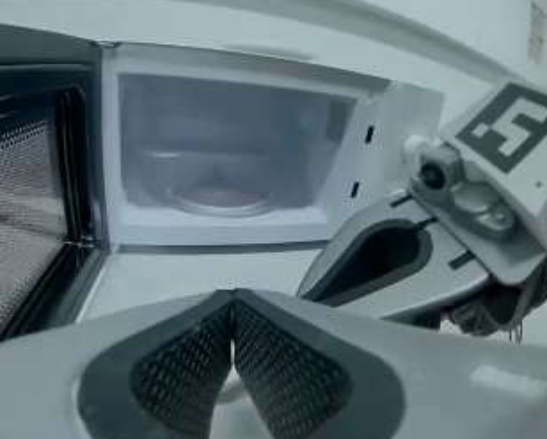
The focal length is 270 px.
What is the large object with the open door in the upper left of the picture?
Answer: It is a microwave oven.
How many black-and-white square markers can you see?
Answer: Just one
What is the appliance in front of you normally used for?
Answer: Heating food
Range to the turntable at (205, 183)?
Answer: ~437 millimeters
what's the gap in depth from the spot at pixel (169, 64) to the spot at pixel (263, 31)
Answer: ~927 millimeters
